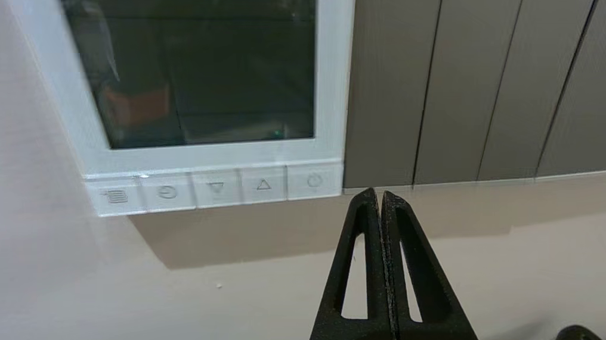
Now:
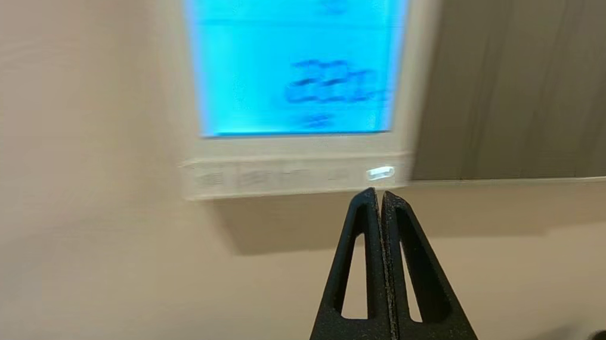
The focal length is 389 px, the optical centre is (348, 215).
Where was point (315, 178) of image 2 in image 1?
[239, 189]
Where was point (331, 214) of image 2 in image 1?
[270, 222]
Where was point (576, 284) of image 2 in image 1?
[541, 282]
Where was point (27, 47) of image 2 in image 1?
out of view
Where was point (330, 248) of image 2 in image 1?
[273, 257]
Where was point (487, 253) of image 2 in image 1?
[444, 256]
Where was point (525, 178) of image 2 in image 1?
[472, 180]
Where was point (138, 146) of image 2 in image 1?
[43, 160]
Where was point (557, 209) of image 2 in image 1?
[514, 208]
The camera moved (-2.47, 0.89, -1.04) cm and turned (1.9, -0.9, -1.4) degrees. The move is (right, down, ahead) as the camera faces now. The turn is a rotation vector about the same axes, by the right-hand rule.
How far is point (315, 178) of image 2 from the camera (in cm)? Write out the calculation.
Same point in image 1: (239, 189)
Lens distortion: small
Without the rotation = (239, 189) rotated by (-1.9, 0.9, 1.4) degrees = (246, 199)
Parallax in x = 246 - 315 = -69 px
Pixels from centre = 246 - 348 = -102 px
Depth = (focal length · move right - pixels from centre · move ahead) / parallax = (389 · (-2.47) - (-102) · (-1.04)) / (-69) = (-960.83 - 106.08) / (-69) = -1066.91 / (-69) = 15.5 cm
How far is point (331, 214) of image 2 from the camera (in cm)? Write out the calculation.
Same point in image 1: (270, 222)
Lens distortion: small
Without the rotation = (270, 222) rotated by (-1.9, 0.9, 1.4) degrees = (276, 233)
Parallax in x = 276 - 331 = -55 px
Pixels from centre = 276 - 348 = -72 px
Depth = (focal length · move right - pixels from centre · move ahead) / parallax = (389 · (-2.47) - (-72) · (-1.04)) / (-55) = (-960.83 - 74.88) / (-55) = -1035.71 / (-55) = 18.8 cm
